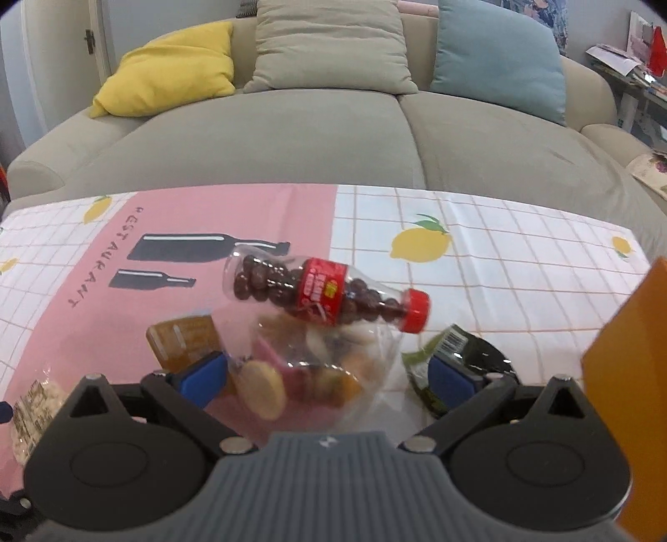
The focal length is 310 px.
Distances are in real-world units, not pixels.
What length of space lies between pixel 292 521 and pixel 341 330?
113 millimetres

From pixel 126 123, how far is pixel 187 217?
0.643m

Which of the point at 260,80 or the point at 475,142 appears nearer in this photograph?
the point at 475,142

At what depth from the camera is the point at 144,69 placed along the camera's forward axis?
0.635m

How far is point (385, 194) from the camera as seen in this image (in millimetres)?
355

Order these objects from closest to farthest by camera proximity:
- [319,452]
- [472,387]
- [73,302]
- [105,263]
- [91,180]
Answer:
[319,452], [472,387], [73,302], [105,263], [91,180]

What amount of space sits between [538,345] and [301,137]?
44.3 centimetres

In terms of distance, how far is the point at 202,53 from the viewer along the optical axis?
2.265ft

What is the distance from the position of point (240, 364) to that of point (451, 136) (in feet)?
1.783

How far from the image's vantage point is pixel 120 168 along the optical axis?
17.96 inches

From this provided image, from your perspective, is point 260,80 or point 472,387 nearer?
point 472,387

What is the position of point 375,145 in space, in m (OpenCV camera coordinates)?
(0.074, -0.215, 0.461)

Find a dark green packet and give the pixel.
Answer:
(471, 359)

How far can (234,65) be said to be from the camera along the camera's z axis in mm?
775

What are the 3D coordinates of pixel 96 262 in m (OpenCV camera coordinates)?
(-0.261, -0.021, 0.280)

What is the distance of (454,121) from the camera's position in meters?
0.550

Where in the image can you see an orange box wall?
(625,375)

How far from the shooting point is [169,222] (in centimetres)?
32.4

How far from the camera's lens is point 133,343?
21.2 centimetres
